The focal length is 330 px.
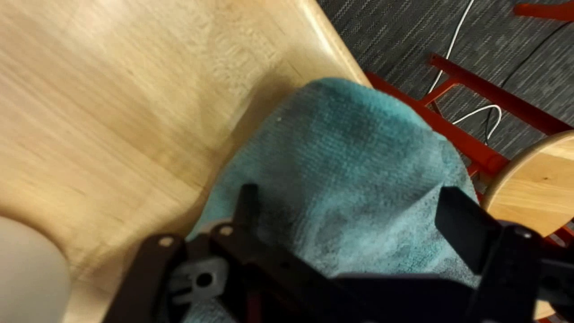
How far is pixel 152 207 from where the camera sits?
17.0cm

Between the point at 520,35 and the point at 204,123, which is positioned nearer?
the point at 204,123

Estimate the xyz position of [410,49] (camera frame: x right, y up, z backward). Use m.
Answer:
(0.464, 0.426, -1.238)

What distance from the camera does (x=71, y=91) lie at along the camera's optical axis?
134mm

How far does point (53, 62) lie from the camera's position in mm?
127

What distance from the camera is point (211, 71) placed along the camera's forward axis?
14.4cm

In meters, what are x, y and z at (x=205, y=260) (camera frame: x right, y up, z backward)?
(-0.027, -0.033, -0.108)

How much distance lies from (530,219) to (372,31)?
0.761m

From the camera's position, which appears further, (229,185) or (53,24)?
(229,185)

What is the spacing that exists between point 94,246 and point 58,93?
0.082 meters

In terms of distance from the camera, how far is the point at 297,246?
14.2cm

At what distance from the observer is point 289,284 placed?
0.269 ft

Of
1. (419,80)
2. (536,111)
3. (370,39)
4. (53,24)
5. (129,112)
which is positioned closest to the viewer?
(53,24)

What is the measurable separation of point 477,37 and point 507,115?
44.7cm

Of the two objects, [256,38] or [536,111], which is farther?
[536,111]

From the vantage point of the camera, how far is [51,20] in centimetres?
12.1

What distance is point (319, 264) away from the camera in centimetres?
14.6

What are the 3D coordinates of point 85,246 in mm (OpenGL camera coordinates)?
(-104, -43, -170)

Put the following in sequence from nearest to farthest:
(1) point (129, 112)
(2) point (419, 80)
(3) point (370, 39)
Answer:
(1) point (129, 112) < (3) point (370, 39) < (2) point (419, 80)

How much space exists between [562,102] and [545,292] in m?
1.952

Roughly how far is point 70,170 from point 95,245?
46mm

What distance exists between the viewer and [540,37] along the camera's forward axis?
4.455 feet

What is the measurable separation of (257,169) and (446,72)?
1.241m
